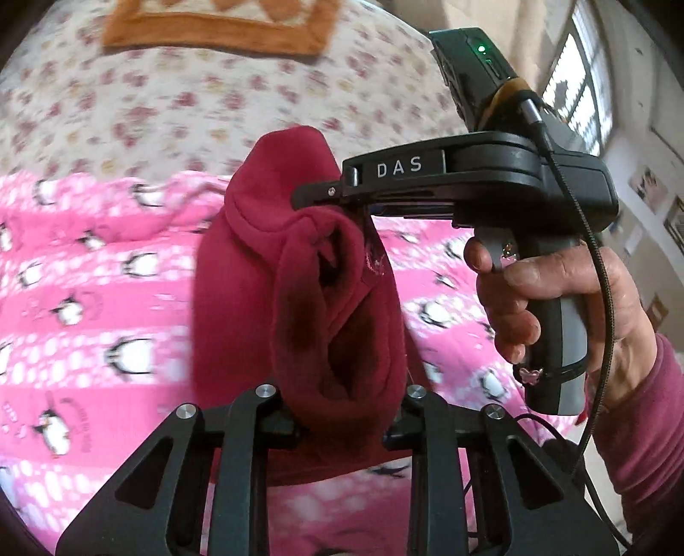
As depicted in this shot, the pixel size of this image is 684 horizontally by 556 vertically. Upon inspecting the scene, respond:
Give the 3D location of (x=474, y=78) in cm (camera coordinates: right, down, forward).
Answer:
(5.4, -8.0, 7.1)

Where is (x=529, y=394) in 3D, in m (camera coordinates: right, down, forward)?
(0.097, 0.058, 0.099)

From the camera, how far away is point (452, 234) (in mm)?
529

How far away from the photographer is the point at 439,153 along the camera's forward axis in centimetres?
7.1

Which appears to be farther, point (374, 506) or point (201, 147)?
point (201, 147)

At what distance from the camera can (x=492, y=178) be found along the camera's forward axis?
6.3cm

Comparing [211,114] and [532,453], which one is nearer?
[532,453]

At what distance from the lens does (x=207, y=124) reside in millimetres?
298

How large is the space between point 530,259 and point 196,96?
425 mm

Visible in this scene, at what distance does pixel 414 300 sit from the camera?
1.225 ft

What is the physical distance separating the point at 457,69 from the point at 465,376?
0.310 metres

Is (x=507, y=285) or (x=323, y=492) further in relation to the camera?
(x=323, y=492)

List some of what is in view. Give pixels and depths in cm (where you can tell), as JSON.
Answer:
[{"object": "floral bed sheet", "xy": [171, 110], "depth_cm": 25.8}, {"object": "dark red garment", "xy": [295, 300]}, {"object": "pink penguin blanket", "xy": [106, 308]}, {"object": "orange-bordered cloth", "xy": [213, 30]}, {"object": "red sleeve", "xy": [641, 436]}]

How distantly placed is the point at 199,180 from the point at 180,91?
0.156 metres

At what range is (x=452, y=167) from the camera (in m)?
0.070

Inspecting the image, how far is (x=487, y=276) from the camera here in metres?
0.106

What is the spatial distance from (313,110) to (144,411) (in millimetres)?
463

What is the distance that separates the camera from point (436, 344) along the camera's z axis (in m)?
0.311
